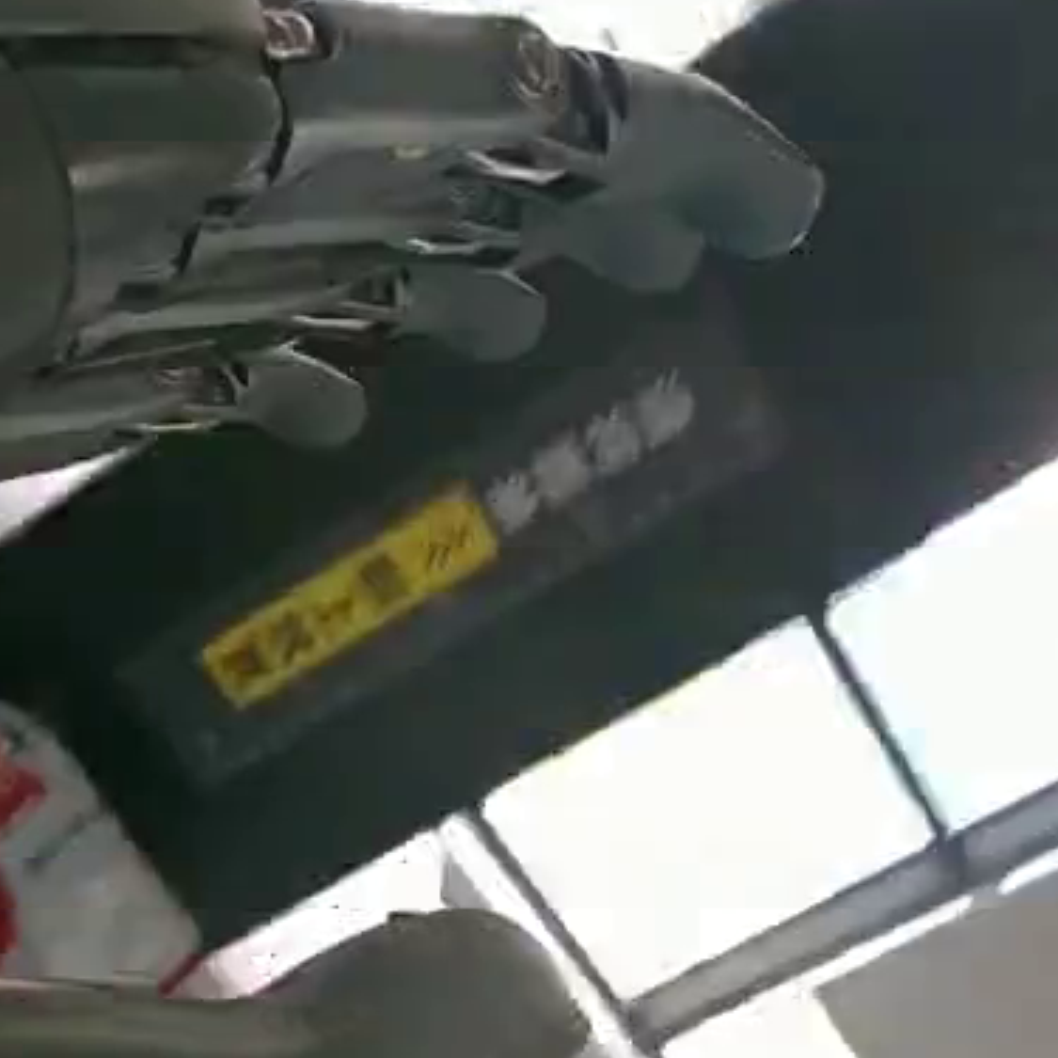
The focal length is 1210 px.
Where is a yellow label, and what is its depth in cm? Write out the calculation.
Position in the image: (438, 545)
Edge pixels: (216, 681), (486, 517)
Size in pixels = sqrt((486 - 216)^2 + (681 - 517)^2) = 316 px
Actual size ≈ 9.1 cm
Distance from the camera = focal length * actual size / size in pixels = 1210 * 9.1 / 316 = 34.8 cm
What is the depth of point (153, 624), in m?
0.339
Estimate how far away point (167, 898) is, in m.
0.375
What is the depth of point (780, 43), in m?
0.274
